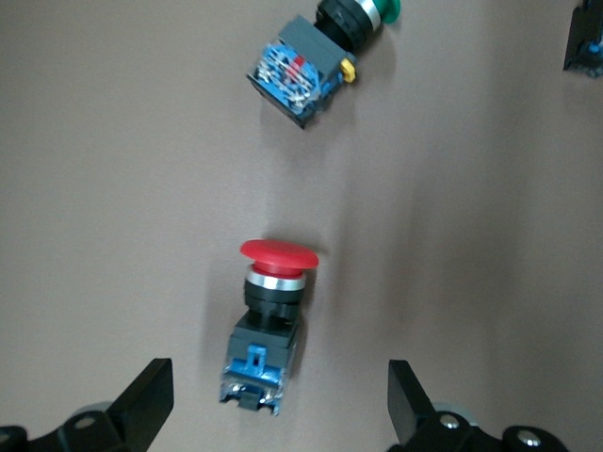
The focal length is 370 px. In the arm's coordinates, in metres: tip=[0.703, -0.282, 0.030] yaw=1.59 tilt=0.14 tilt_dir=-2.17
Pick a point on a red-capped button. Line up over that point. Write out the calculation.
Red-capped button: at (272, 315)
Spot straight below the gripper: (282, 364)
Offset right in the image ≈ -0.005 m
Offset up in the image ≈ 0.023 m
Image right, in the arm's axes = (cos(yaw), sin(yaw)) = (cos(1.59), sin(1.59)) = (-0.019, 1.000)
Image up, in the arm's axes = (-sin(yaw), cos(yaw)) = (-1.000, -0.019)
Move = offset right × image right + offset up × image up = -0.005 × (-0.019, 1.000) + 0.023 × (-1.000, -0.019) = (-0.023, -0.005) m
New position = tip + move = (0.703, -0.282) + (-0.023, -0.005) = (0.680, -0.287) m
Distance to move = √((-0.023)² + (-0.005)²) = 0.024 m
Lined up already (within 0.02 m)? 0.024 ≥ 0.02, so no
